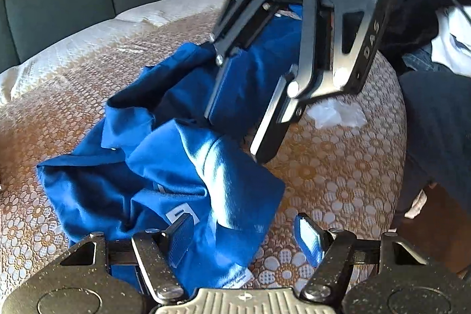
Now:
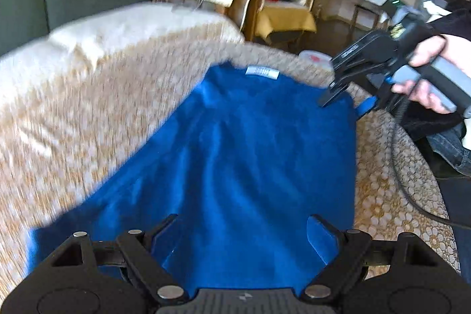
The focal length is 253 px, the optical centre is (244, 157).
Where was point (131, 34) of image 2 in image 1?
[188, 9]
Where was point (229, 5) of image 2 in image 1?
out of view
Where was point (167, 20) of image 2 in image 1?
[215, 0]
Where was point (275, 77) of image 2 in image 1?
[280, 16]
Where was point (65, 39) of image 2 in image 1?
[132, 16]
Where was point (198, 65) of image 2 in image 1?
hidden
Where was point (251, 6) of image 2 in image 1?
out of view
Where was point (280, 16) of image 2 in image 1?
out of view
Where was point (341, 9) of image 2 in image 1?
out of view
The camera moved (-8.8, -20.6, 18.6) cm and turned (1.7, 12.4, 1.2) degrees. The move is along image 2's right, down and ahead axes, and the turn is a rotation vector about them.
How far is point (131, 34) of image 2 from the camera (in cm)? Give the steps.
Match in image 1: (188, 9)
Lens distortion: too large to triangulate
Depth by eye ≈ 72.3 cm
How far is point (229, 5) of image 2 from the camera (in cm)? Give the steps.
Match in image 1: out of view, so can't triangulate
Depth by eye ≈ 93.9 cm
